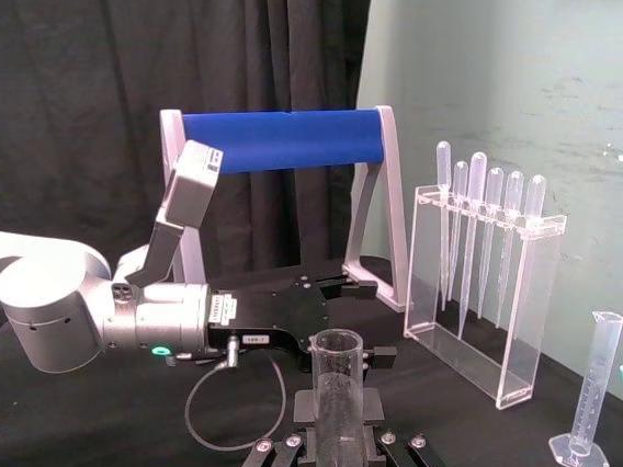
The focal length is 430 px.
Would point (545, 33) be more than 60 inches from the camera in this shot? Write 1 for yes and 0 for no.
0
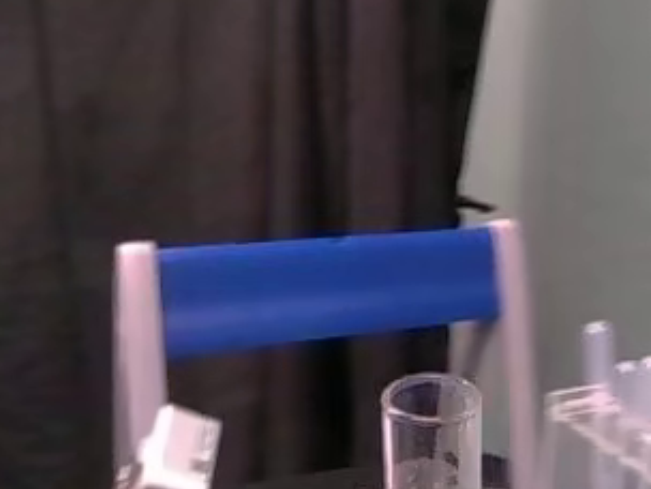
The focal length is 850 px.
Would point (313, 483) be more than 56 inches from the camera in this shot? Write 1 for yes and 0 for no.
0
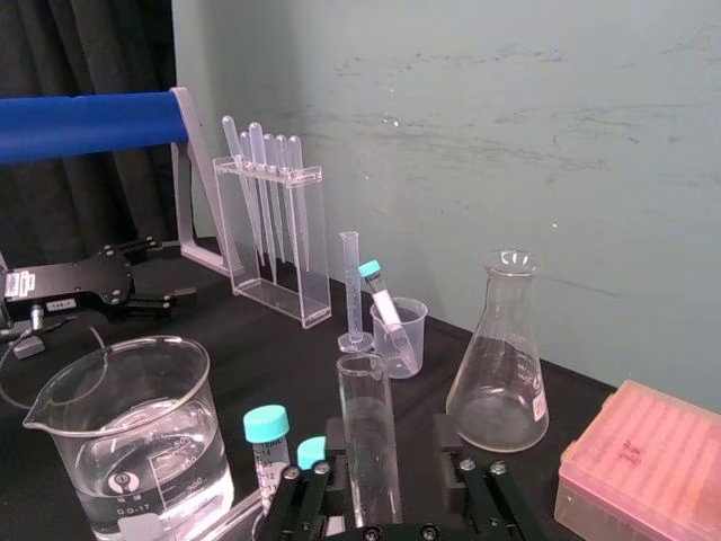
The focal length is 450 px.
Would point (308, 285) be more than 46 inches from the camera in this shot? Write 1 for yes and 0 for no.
0
